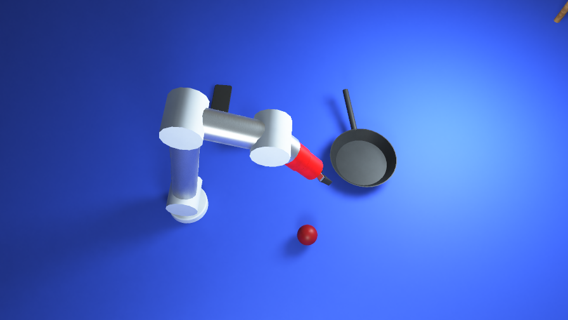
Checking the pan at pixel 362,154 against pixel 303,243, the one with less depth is pixel 303,243.
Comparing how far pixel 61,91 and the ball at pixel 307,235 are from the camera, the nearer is the ball at pixel 307,235.
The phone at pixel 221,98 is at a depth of 1.7 m.
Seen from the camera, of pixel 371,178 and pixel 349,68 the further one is pixel 349,68.
